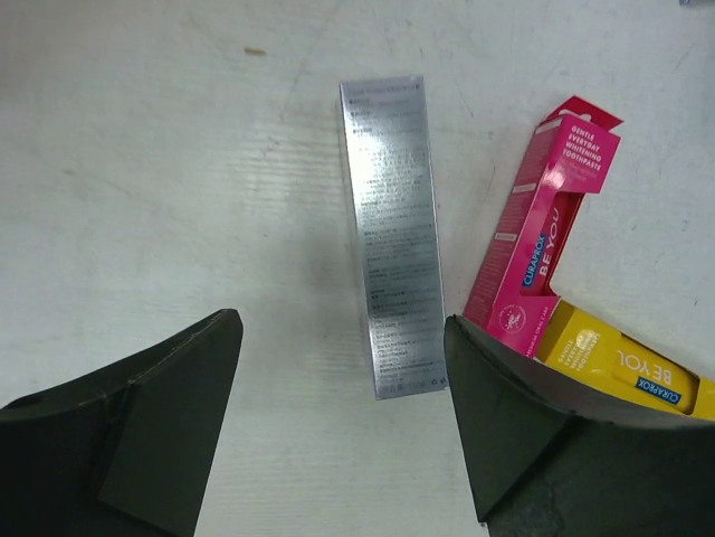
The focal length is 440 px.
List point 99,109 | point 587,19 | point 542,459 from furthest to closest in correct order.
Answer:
point 587,19
point 99,109
point 542,459

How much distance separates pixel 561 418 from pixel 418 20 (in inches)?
9.99

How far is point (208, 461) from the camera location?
0.403ft

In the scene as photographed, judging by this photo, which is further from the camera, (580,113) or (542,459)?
(580,113)

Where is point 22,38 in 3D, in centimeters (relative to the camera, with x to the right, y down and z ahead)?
(-17.9, -12.6, 23.4)

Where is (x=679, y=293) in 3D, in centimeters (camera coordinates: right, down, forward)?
(22.1, 1.4, 29.5)

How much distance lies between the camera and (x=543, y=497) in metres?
0.07

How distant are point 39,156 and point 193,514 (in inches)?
8.93

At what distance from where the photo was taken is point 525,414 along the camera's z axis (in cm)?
8.0

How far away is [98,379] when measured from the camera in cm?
8.7

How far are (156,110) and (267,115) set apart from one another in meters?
0.06

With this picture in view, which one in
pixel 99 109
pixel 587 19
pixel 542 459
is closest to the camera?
pixel 542 459

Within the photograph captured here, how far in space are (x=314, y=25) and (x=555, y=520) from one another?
26.1 cm

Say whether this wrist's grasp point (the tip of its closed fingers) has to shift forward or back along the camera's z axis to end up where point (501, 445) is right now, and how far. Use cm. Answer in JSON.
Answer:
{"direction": "back", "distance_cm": 5.7}

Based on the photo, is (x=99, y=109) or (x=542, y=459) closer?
(x=542, y=459)

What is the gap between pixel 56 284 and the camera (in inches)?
9.94

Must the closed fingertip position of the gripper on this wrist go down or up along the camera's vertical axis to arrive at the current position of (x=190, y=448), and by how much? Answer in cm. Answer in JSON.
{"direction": "down", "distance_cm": 2.6}

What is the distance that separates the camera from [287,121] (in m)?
0.25

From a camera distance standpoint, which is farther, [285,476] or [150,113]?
[285,476]

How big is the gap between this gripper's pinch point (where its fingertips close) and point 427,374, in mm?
111

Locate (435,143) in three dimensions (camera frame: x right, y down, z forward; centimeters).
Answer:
(4.8, -7.8, 26.5)

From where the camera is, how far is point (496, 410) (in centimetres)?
9.5

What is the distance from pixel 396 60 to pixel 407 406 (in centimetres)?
21.3

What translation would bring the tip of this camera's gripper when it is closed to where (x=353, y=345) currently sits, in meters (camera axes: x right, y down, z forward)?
(0.004, 0.028, 0.126)

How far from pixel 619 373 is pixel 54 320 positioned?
34.2cm

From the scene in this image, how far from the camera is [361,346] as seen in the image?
276 mm

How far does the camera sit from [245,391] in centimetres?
27.3
